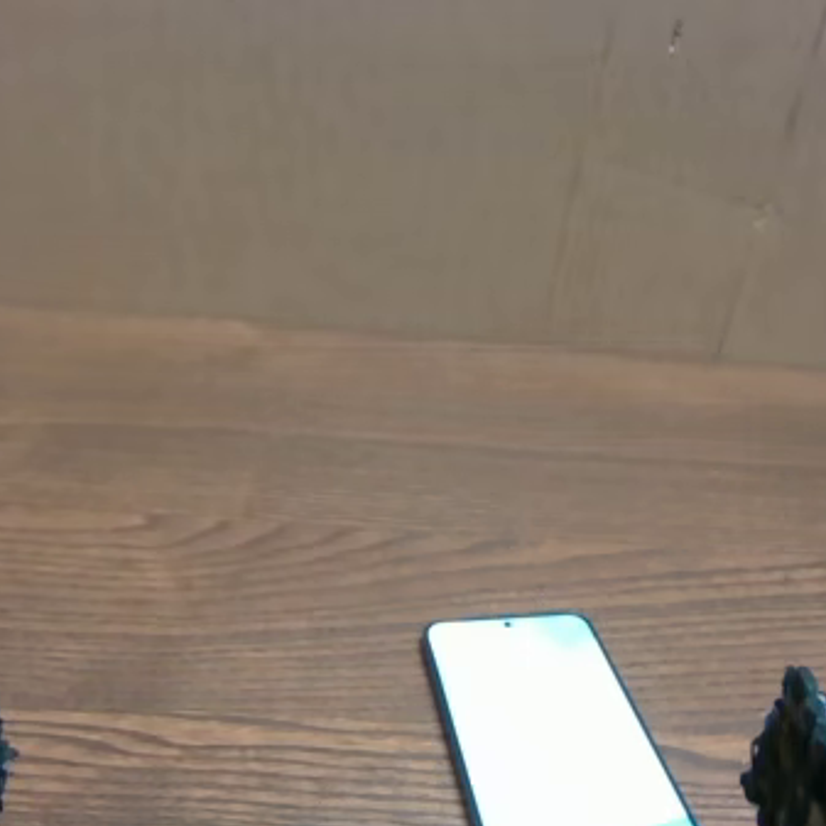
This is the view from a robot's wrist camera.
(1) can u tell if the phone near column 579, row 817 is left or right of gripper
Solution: right
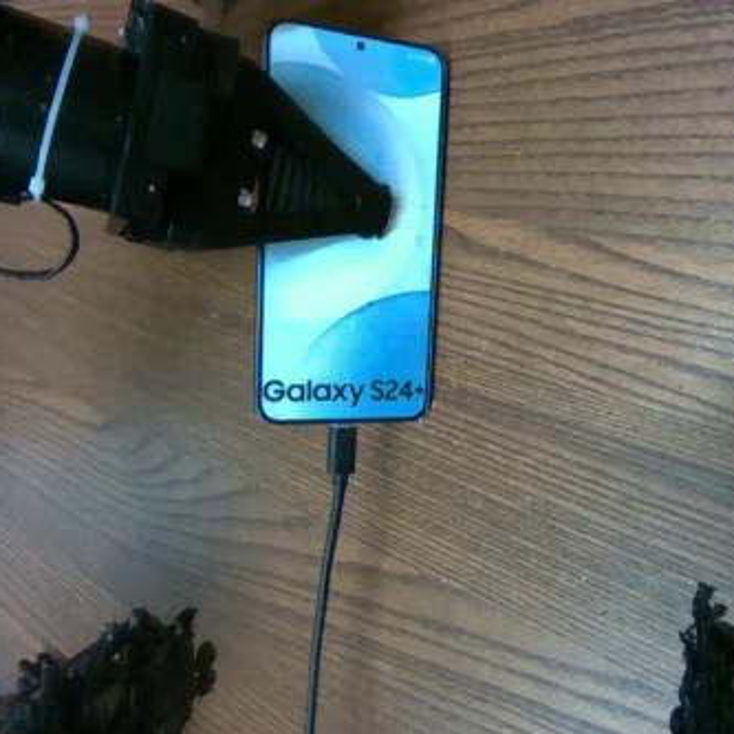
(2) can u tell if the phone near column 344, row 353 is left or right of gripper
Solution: left
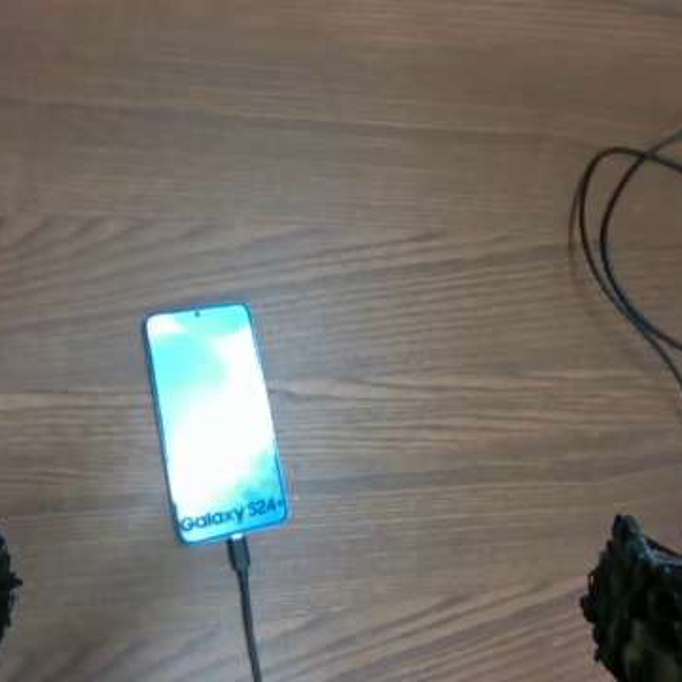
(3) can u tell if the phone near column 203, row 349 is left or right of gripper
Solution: left
